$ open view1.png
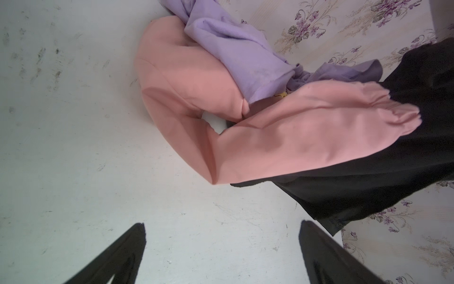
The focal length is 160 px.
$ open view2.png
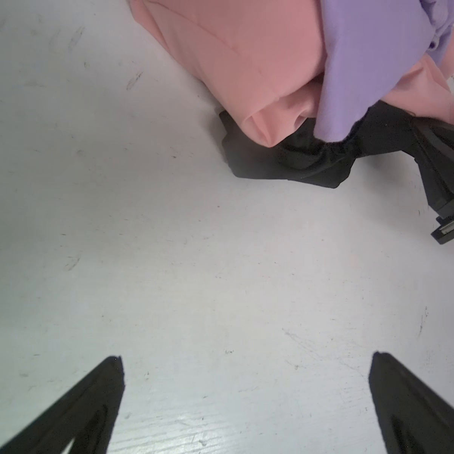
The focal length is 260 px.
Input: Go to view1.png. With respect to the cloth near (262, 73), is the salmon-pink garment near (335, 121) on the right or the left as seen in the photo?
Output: Right
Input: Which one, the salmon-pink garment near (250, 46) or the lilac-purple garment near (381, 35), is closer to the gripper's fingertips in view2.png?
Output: The salmon-pink garment
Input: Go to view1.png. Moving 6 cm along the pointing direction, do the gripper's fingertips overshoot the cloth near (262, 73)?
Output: No
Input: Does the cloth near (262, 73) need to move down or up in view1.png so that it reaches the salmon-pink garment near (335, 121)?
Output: Down
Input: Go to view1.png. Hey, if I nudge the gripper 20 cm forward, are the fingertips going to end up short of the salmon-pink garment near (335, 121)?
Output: No
